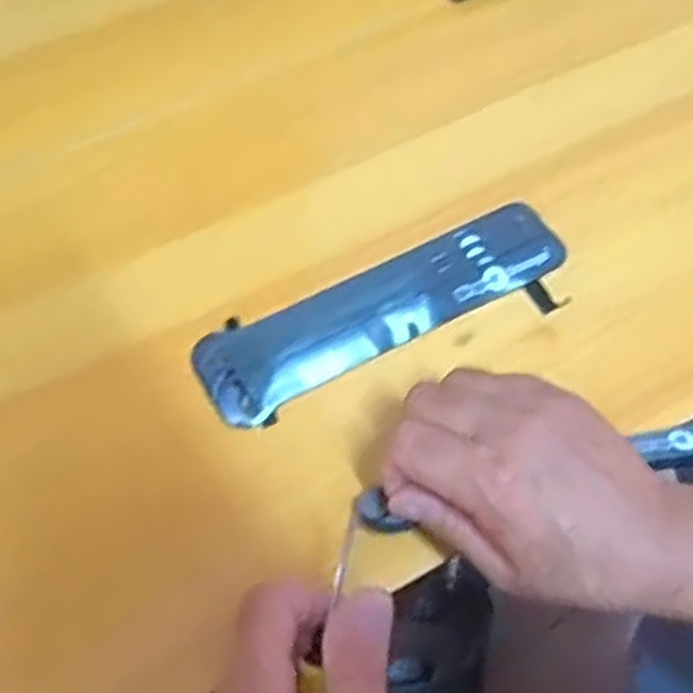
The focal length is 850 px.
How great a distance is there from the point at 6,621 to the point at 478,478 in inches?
8.89

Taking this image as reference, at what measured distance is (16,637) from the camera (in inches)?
15.84

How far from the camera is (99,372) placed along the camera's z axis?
46.2cm

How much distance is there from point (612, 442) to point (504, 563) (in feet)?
0.23

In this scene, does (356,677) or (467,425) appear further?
(467,425)

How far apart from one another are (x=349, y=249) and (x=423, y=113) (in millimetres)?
105

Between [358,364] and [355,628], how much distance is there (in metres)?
0.14

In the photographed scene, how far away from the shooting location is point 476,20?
0.53 metres

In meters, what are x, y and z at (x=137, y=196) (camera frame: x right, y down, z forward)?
(-0.121, -0.088, 0.493)

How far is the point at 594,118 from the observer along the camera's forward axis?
48.2 centimetres

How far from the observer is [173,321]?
1.557 feet

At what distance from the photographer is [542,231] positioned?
0.46 metres

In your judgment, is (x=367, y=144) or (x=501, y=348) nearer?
(x=501, y=348)

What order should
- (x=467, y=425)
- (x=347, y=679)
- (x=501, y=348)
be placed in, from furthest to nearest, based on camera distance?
(x=501, y=348) > (x=467, y=425) > (x=347, y=679)

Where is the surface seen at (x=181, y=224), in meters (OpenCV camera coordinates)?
(-0.095, -0.072, 0.494)

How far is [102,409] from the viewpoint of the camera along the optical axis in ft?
1.50

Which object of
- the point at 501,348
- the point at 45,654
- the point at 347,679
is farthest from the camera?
the point at 501,348

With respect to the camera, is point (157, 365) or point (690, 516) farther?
point (157, 365)

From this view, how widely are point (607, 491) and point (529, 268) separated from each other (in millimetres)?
147

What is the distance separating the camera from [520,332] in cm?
44.9

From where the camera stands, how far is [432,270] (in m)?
0.46

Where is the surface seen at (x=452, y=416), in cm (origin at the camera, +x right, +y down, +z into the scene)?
(4.5, 2.9, 36.5)

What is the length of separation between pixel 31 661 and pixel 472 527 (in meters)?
0.20
